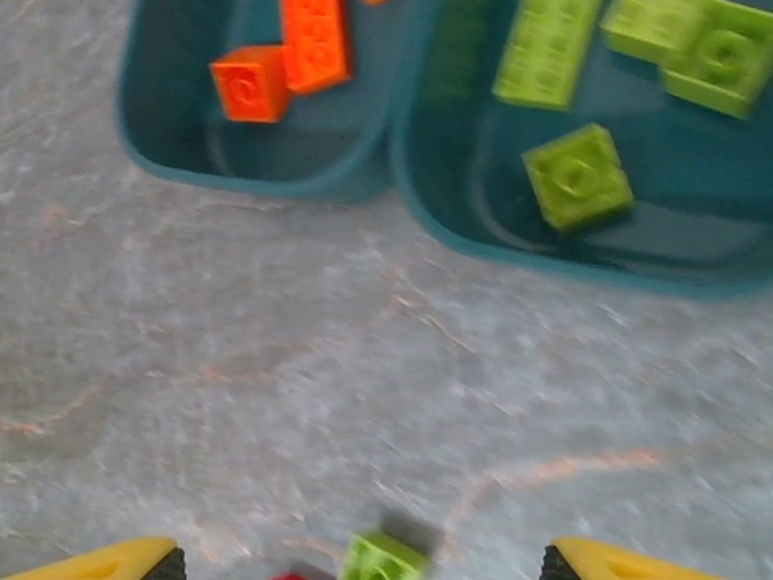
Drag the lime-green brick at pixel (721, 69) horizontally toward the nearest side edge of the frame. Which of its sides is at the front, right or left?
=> Right.
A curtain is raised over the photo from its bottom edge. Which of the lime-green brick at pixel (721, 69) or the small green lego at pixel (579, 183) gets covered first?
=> The small green lego.
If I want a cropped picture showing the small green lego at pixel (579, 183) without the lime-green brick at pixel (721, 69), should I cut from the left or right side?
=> Right.
